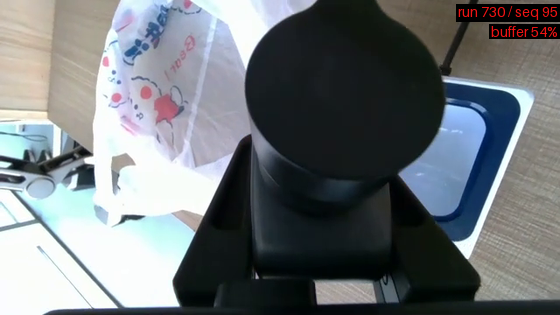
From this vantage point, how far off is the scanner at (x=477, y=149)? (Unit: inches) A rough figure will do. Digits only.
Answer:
6
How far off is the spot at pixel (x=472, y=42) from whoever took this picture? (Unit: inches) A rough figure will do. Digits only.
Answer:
8
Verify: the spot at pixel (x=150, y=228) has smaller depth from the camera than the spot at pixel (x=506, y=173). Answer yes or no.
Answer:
no
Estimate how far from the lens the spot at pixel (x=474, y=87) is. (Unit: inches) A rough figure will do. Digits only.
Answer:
6
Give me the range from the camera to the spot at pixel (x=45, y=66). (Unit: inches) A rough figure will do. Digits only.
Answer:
21
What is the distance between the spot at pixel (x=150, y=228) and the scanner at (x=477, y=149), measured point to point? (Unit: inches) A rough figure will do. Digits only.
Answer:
70
